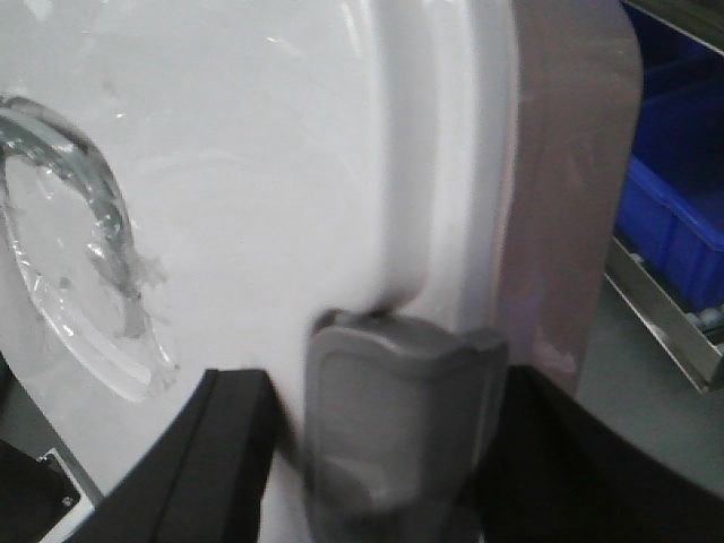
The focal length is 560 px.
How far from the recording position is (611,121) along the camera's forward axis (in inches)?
3.60

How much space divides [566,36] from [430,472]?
0.229ft

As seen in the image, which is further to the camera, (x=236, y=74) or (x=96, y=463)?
(x=96, y=463)

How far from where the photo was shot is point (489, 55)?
0.08 meters

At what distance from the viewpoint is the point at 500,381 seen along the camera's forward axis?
8.8 cm

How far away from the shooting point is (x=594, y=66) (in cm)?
8.7

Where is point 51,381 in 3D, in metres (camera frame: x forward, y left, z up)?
(0.248, 0.136, -0.057)

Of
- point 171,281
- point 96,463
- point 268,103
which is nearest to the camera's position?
point 268,103

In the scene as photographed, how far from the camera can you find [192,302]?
0.13 m

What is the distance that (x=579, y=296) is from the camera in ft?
0.35

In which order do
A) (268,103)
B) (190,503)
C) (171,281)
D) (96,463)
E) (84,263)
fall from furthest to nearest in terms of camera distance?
(96,463) > (84,263) > (171,281) > (268,103) > (190,503)

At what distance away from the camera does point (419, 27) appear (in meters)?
0.08

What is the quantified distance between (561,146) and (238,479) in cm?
6.9

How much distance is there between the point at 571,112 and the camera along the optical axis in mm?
87

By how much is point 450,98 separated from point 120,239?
10.0cm

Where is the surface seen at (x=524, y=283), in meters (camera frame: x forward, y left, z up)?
(0.098, -0.028, -0.005)

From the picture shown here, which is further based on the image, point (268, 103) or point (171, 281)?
point (171, 281)

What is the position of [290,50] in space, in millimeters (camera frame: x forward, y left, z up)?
(88, 11, 32)

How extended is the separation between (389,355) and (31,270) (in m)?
0.19

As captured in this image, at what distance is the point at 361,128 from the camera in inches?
3.31

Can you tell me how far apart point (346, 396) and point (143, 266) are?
76 mm

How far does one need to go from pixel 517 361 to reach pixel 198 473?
60 millimetres

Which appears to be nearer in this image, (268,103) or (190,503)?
(190,503)
